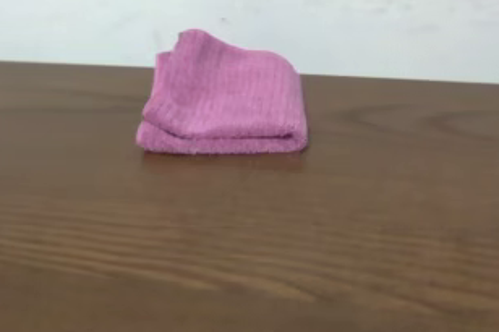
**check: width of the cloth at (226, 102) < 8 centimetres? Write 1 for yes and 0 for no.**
0

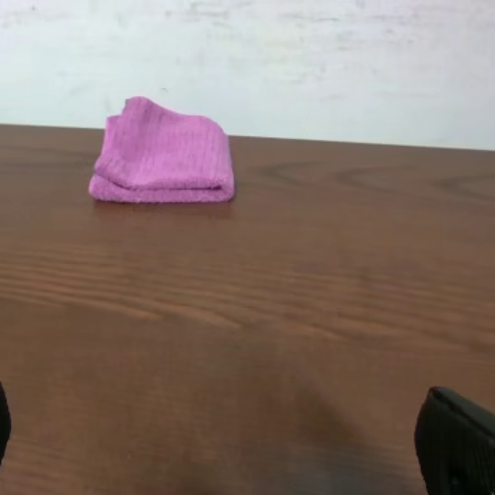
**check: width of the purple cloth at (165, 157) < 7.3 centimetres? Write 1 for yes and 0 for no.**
0

